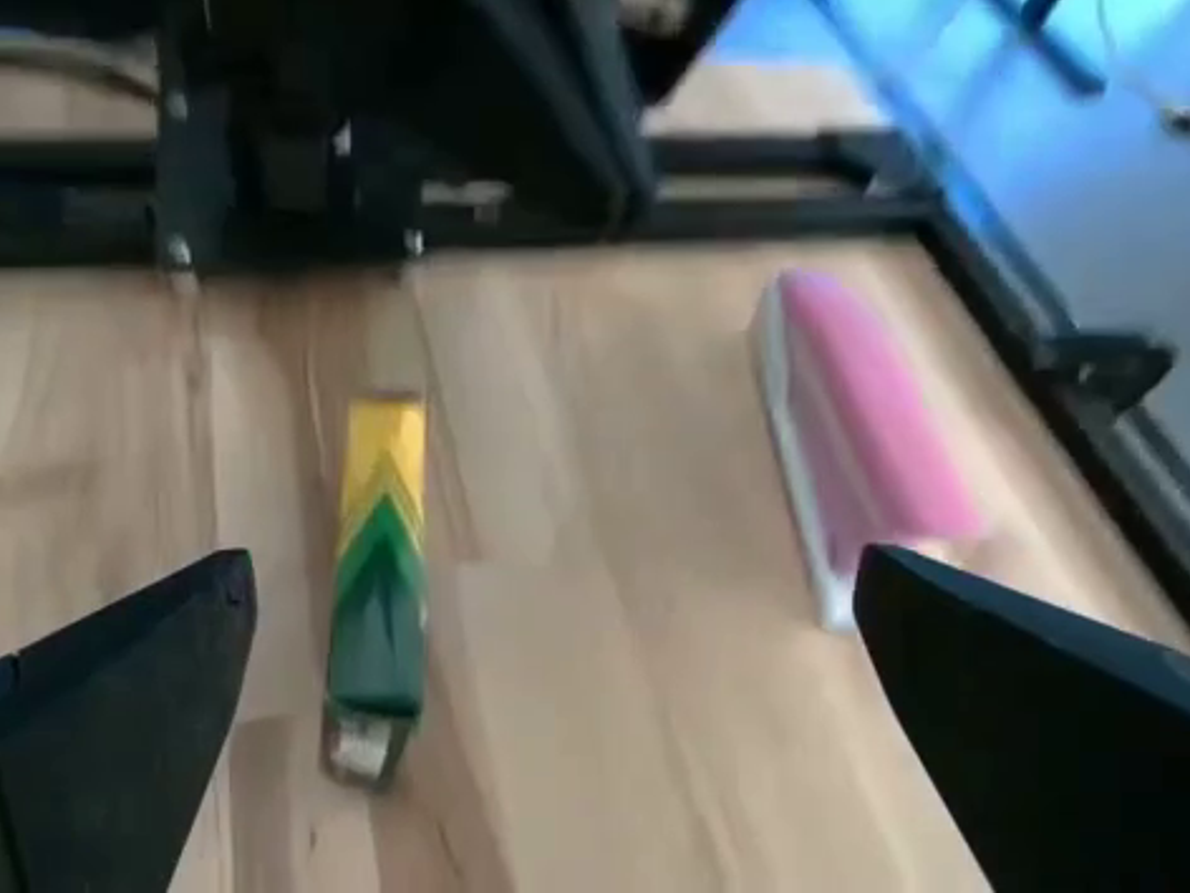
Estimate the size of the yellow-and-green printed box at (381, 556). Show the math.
Physical span ≈ 12.1 cm
Endpoints: (369, 785), (391, 395)
Apparent span = √((391 - 369)² + (785 - 395)²) = 391 px
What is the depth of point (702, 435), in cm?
37.6
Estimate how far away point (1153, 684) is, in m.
0.067
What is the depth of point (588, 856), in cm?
26.9
